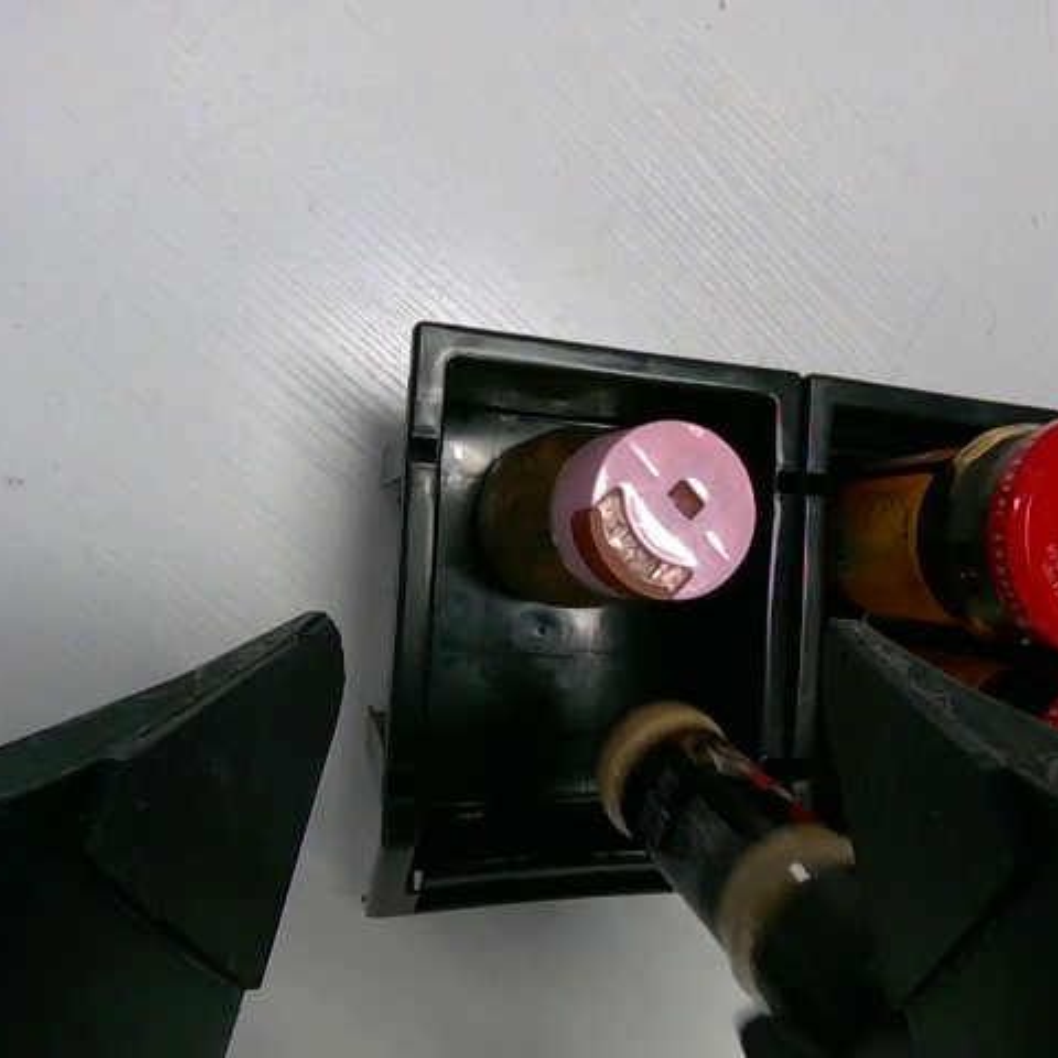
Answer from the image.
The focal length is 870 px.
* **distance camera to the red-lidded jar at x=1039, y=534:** 226 millimeters.
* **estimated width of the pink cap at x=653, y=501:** 55 millimeters.
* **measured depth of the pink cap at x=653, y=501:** 222 millimeters.
